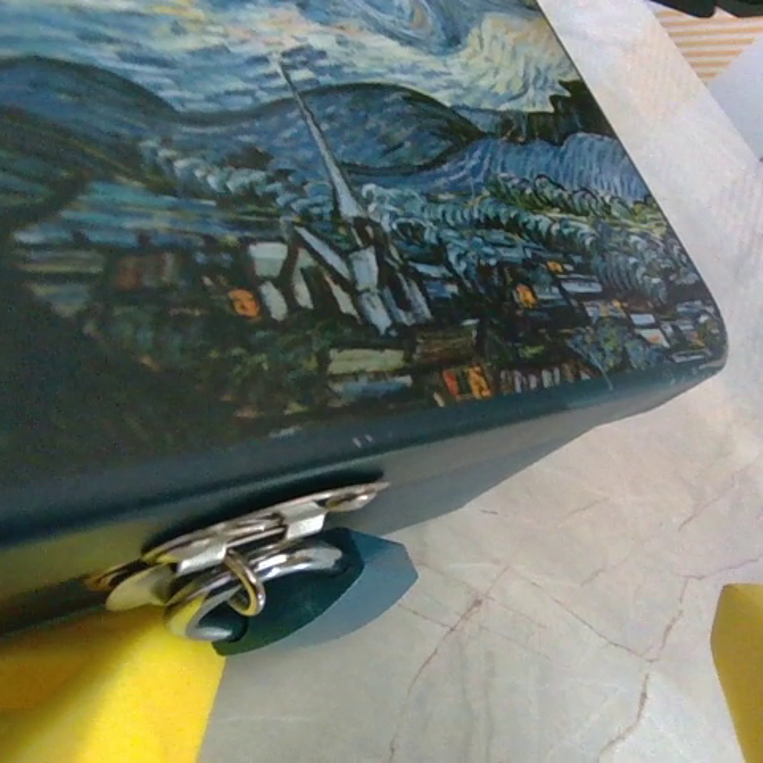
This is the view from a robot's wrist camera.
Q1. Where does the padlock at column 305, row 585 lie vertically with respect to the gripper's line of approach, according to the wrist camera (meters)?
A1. Up: 0.007 m

